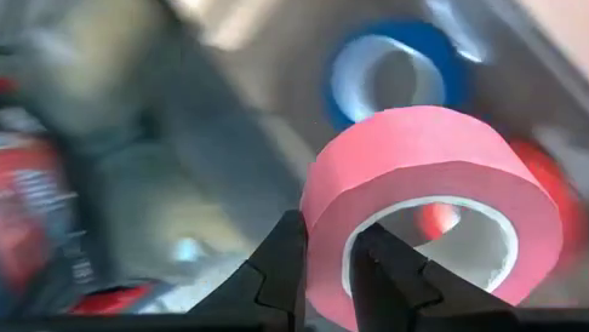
1. how far away is the pink tape roll located at (432,196) from the surface at (161,110)
I need it in inches. No need to be exact. Tell me briefly.
Looks like 23in.
2. how far away is the surface at (449,293) from the surface at (99,112)
I need it in inches. No need to be exact. Tell me briefly.
Looks like 26in.
3. how far away is the surface at (308,281) from the surface at (51,309)
I need it in inches. No need to be exact. Tell me briefly.
Looks like 27in.
4. how far away is the surface at (112,21) from the surface at (550,234)
I need it in inches. No need to be exact. Tell me briefly.
Looks like 25in.
5. Looking at this photo, what's the depth of the surface at (51,309)? I need it in inches. No need to be exact. Tell me briefly.
24in from the camera.
